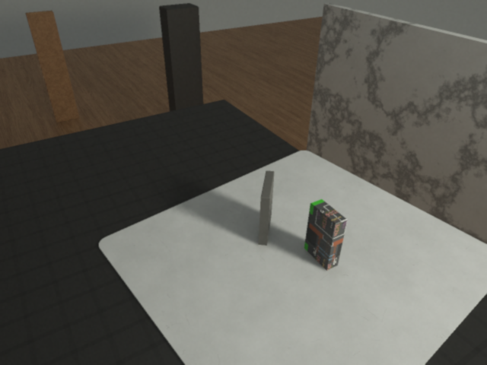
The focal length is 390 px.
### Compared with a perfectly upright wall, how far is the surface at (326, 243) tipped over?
Approximately 0°.

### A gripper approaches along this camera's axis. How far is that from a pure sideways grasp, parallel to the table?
Approximately 34°.

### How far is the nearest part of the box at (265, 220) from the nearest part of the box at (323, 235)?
Approximately 5.2cm.

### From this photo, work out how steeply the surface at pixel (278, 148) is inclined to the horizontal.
Approximately 0°.

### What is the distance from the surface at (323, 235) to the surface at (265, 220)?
Approximately 7.9cm.

